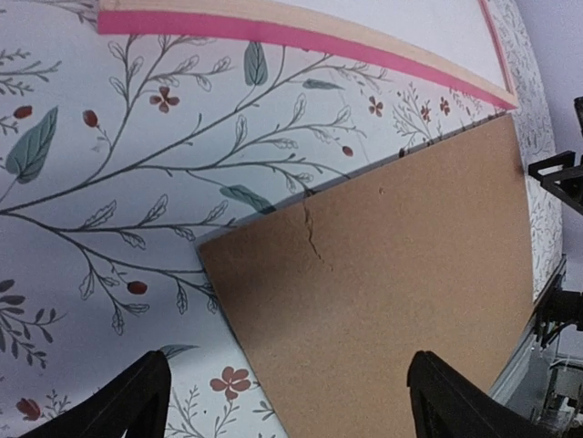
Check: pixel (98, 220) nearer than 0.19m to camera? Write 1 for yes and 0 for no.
1
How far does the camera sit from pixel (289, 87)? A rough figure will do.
about 0.15m
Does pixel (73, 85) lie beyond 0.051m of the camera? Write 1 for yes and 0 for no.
1
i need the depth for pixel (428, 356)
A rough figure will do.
about 0.08m
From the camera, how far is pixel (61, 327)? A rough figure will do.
about 0.10m
